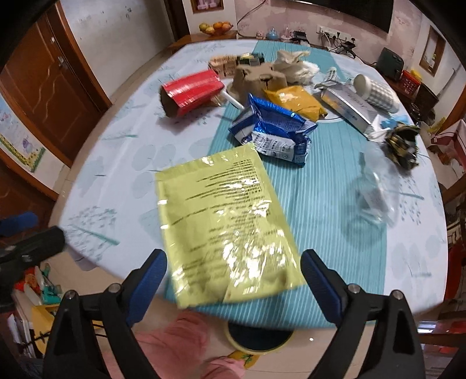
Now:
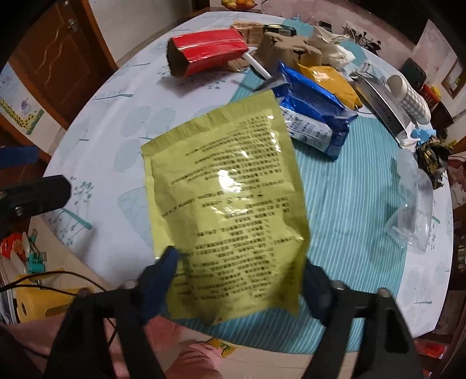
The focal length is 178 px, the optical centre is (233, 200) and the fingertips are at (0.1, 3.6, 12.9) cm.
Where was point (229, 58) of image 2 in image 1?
[211, 96]
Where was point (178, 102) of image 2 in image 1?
[175, 138]
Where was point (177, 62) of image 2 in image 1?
[169, 106]
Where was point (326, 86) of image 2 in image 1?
[290, 106]
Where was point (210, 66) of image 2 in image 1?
[196, 105]
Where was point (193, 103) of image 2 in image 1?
[187, 139]
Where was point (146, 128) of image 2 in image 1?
[153, 162]
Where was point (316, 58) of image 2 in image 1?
[281, 81]
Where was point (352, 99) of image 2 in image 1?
[316, 110]
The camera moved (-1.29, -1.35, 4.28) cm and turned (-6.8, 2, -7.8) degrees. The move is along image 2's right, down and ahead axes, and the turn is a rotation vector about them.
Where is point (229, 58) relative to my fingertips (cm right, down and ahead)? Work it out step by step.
Same point in image 1: (211, 96)
Lens distortion: too large to triangulate
Depth by eye: about 14.3 cm
Right of the camera: about -0.4 cm
Down from the camera: about -14.9 cm
From the fingertips = (right, down, depth) - fingertips = (-0.4, -14.9, 14.3) - (0.1, 3.6, 12.9) = (-0.5, -18.5, 1.4) cm
Between the fingers? no
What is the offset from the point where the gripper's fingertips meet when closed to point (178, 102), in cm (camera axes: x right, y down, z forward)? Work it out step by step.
Same point in image 1: (175, 138)
Lens distortion: too large to triangulate
Depth by eye: about 15.2 cm
Right of the camera: about -5.6 cm
Down from the camera: about -9.8 cm
From the fingertips = (right, down, depth) - fingertips = (-5.6, -9.8, 15.2) - (0.1, 3.6, 12.9) = (-5.7, -13.4, 2.3) cm
Between the fingers? no
